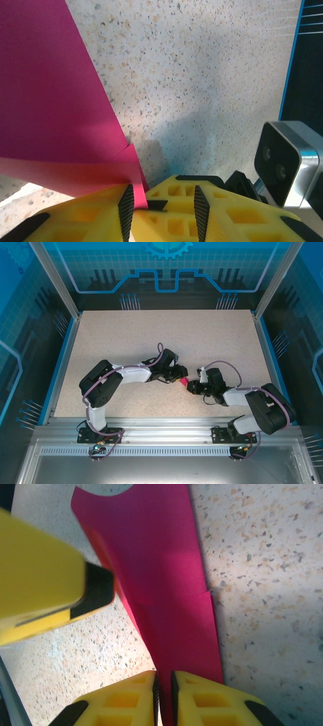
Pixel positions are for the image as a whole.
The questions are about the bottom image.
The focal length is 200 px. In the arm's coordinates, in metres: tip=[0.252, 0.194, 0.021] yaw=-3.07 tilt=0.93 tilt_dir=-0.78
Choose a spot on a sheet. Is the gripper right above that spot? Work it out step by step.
Sheet: pixel (161, 585)
Where the gripper would land: (184, 676)
Offset right in the picture ≈ -0.010 m
Offset up in the picture ≈ 0.052 m
Picture right, in the arm's axes = (cos(yaw), sin(yaw)) = (cos(-3.07), sin(-3.07)) = (-0.997, -0.072)
Picture up, in the arm's axes = (-sin(yaw), cos(yaw)) = (0.072, -0.997)
Move = offset right * picture right + offset up * picture up = -0.010 * (-0.997, -0.072) + 0.052 * (0.072, -0.997) = (0.014, -0.051) m
New position = tip + move = (0.252, 0.194) + (0.014, -0.051) = (0.266, 0.143) m
Distance to move = sqrt(0.014^2 + (-0.051)^2) = 0.053 m
Lined up (within 0.02 m)? 0.053 >= 0.02, so no
